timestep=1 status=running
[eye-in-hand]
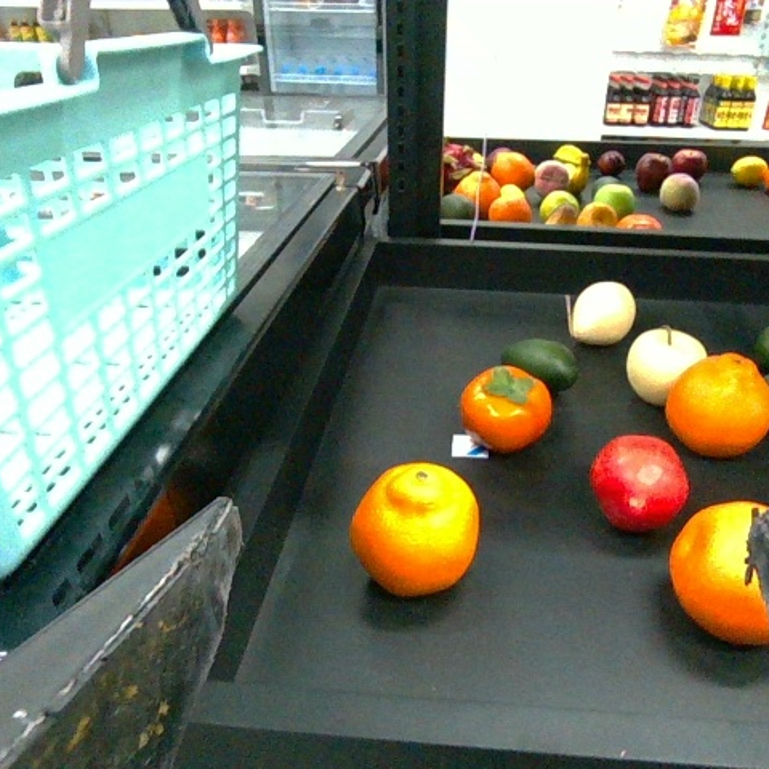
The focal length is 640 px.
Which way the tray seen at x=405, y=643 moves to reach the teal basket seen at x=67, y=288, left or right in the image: left.
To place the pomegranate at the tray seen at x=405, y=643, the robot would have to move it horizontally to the left in the image.
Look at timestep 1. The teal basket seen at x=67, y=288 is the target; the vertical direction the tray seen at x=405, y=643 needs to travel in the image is up.
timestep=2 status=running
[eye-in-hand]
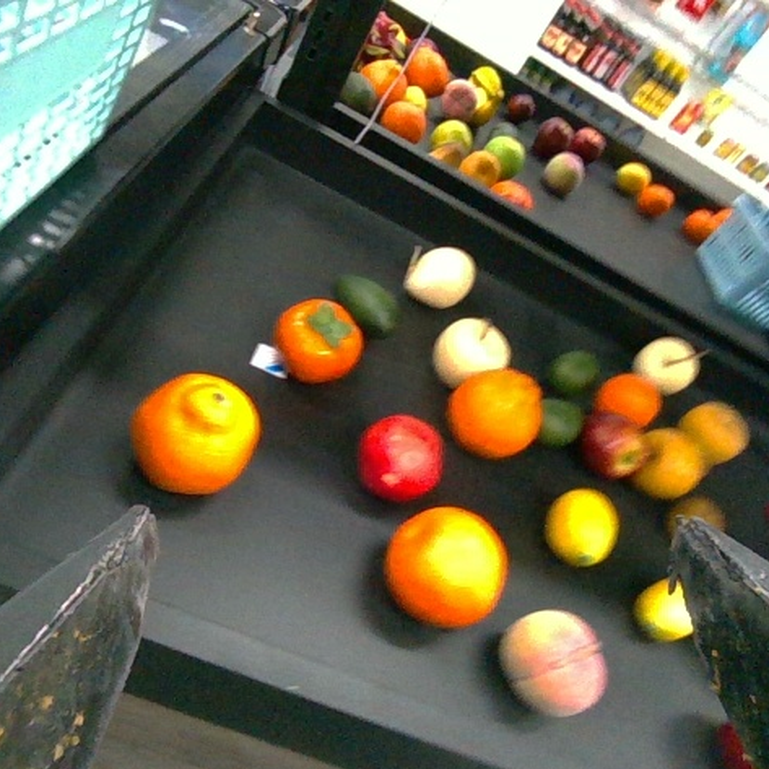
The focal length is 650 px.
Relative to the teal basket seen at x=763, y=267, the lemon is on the left in the image.
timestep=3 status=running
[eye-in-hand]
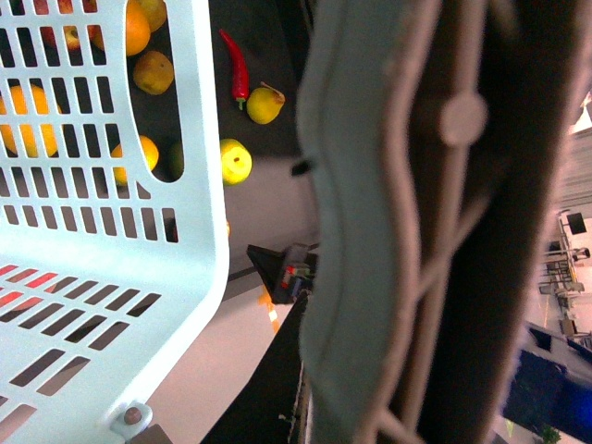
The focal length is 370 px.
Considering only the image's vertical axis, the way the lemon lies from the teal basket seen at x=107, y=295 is up.
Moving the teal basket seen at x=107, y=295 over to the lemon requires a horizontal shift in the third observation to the right.
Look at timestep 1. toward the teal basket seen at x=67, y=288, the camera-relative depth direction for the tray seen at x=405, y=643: closer
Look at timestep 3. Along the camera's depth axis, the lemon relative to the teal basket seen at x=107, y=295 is farther.
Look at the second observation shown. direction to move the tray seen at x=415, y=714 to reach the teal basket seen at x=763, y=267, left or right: right
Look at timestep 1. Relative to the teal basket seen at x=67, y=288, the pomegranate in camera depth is farther.
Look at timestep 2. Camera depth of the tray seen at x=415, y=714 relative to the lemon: closer.
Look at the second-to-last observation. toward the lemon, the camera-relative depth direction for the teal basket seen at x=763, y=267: closer
